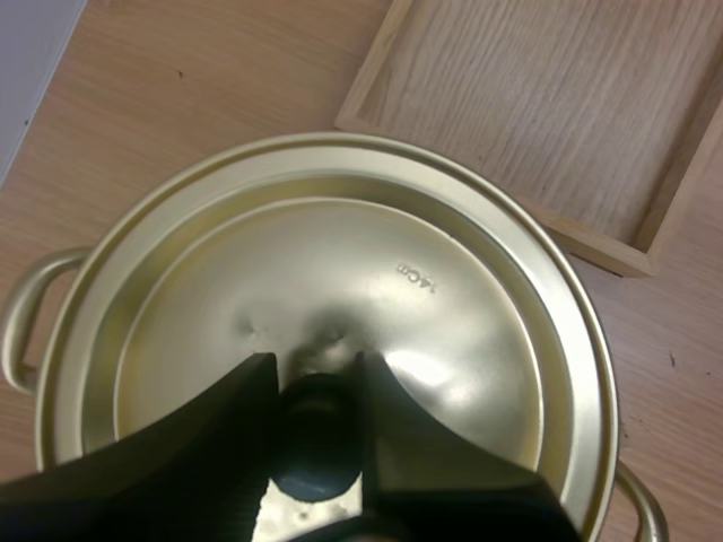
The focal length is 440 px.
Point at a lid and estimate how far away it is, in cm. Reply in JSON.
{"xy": [340, 272], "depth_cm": 14.0}
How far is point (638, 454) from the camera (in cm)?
21.9
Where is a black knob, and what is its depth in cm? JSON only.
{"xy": [319, 446], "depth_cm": 11.6}
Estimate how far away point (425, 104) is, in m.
0.21
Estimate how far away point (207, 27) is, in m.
0.22
